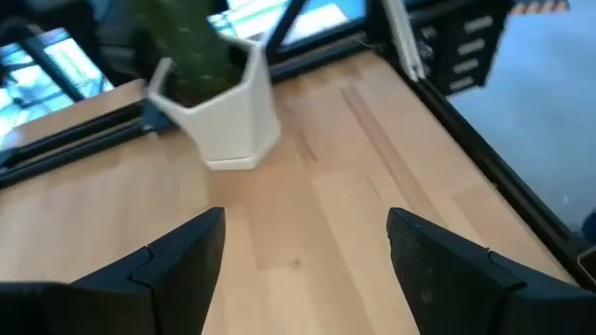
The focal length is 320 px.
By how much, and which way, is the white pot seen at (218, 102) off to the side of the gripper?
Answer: Left by 0.079 m
